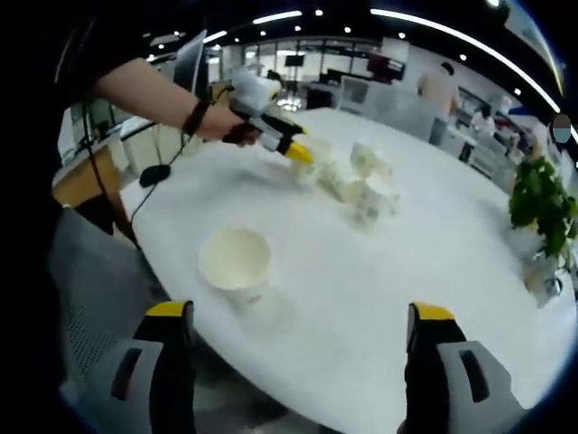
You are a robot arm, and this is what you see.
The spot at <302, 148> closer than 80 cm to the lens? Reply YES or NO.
YES
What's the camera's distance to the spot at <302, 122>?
76.8 cm
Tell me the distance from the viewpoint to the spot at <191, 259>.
25.0 cm
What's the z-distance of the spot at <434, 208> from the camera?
38.8 cm
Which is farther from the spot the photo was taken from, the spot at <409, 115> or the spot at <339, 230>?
the spot at <409, 115>
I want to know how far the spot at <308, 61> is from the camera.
413.8 cm
